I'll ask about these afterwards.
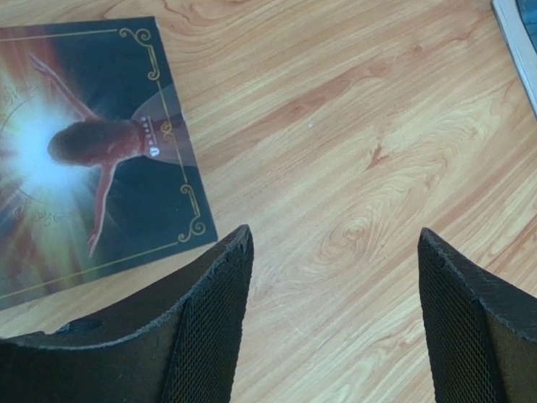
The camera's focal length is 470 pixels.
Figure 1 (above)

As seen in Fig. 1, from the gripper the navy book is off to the left.
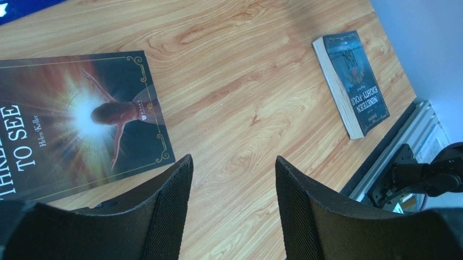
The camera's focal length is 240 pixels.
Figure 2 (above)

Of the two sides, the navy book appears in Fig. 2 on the left.
